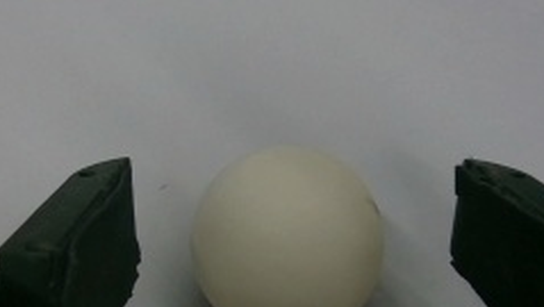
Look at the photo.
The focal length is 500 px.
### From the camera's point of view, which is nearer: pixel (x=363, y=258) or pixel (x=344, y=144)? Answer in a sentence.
From the camera's viewpoint, the closer of pixel (x=363, y=258) and pixel (x=344, y=144) is pixel (x=363, y=258).

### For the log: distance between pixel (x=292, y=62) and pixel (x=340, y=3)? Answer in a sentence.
Pixel (x=292, y=62) and pixel (x=340, y=3) sit about 2.8 centimetres from each other.

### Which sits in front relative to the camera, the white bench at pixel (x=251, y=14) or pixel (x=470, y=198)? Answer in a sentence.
Between the white bench at pixel (x=251, y=14) and pixel (x=470, y=198), the lens is nearest to pixel (x=470, y=198).

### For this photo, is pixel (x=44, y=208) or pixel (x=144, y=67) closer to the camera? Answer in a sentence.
In the comparison between pixel (x=44, y=208) and pixel (x=144, y=67), the closer to the camera is pixel (x=44, y=208).

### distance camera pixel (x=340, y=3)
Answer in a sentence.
The range from the camera to pixel (x=340, y=3) is 16.0 centimetres.

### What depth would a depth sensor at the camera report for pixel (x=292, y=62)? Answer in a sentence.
From the look of it, pixel (x=292, y=62) is 14.9 centimetres from the camera.

